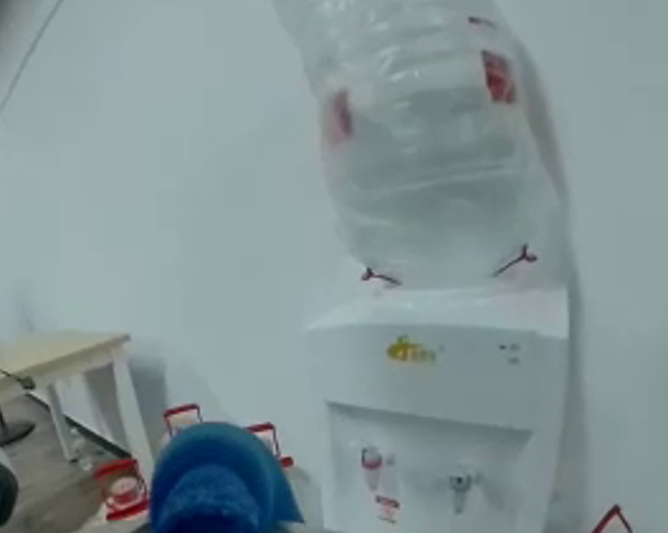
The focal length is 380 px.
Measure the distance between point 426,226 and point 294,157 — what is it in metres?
0.422

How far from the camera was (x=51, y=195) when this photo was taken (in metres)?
1.443

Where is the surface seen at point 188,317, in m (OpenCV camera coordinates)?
(-0.419, 0.142, 1.044)

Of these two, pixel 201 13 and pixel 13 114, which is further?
pixel 13 114

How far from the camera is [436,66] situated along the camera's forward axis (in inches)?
16.17

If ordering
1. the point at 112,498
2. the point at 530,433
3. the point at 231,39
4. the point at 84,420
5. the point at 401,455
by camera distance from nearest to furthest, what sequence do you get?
1. the point at 530,433
2. the point at 401,455
3. the point at 112,498
4. the point at 231,39
5. the point at 84,420

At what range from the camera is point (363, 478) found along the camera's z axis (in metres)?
0.494

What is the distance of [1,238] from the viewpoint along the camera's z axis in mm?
1979

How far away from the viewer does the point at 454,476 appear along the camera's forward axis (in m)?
0.390

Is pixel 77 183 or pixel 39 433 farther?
pixel 39 433

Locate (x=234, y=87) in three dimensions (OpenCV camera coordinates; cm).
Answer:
(-21.2, -42.4, 84.6)

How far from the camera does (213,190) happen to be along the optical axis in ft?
3.040

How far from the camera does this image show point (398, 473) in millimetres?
471

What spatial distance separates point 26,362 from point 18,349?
0.802ft

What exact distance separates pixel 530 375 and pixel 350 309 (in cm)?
22.3

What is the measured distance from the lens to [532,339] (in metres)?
0.349

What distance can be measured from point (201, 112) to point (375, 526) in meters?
0.968

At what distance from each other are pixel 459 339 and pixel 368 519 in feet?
1.069

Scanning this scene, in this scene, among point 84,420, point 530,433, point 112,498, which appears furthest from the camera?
point 84,420

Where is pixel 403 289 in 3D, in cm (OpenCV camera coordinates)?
(9.0, 2.8, 50.8)

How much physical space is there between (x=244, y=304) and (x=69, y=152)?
1074 millimetres

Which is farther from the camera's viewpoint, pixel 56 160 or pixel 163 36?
pixel 56 160

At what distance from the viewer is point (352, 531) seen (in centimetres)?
50.8
